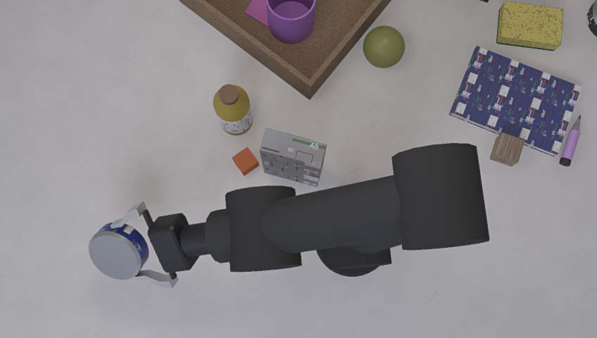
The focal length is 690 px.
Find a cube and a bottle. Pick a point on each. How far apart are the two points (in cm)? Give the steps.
Cube: pixel (507, 149), depth ≈ 116.5 cm
Bottle: pixel (233, 109), depth ≈ 109.1 cm
Offset in the image plane ≈ 45.7 cm
Depth offset = 116.5 - 109.1 = 7.4 cm
Distance = √(offset in the image plane² + depth offset²) = √(45.7² + 7.4²) = 46.3 cm
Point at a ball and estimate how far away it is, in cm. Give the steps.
Pixel: (384, 46)
Opposite edges: (374, 28), (393, 65)
Size in pixels = √((393 - 374)² + (65 - 28)²) = 42 px
Actual size ≈ 7.0 cm
Depth = focal length × actual size / size in pixels = 690 × 7.0 / 42 = 115.0 cm
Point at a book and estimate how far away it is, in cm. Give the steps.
Pixel: (515, 101)
Opposite edges: (462, 80), (568, 122)
Size in pixels = √((568 - 462)² + (122 - 80)²) = 114 px
Actual size ≈ 19.4 cm
Depth = focal length × actual size / size in pixels = 690 × 19.4 / 114 = 117.4 cm
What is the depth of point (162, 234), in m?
0.97
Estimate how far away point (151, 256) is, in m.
1.17
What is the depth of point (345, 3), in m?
1.25
